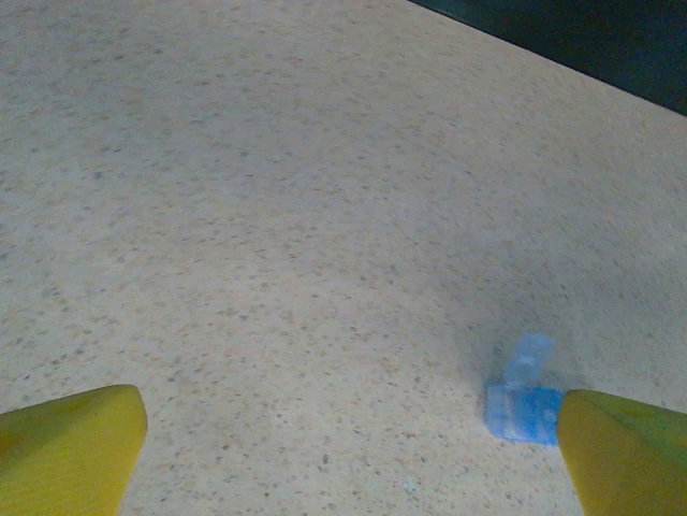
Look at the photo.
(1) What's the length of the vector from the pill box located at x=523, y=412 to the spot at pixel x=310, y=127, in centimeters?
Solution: 26.7
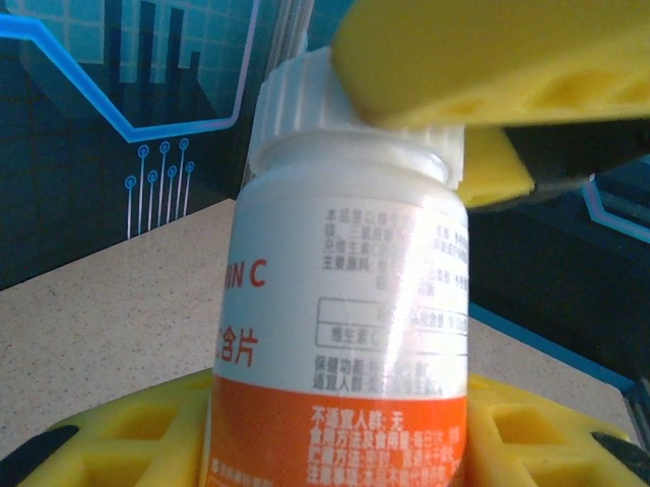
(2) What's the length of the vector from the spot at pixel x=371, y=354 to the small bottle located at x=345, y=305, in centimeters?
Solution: 0.7
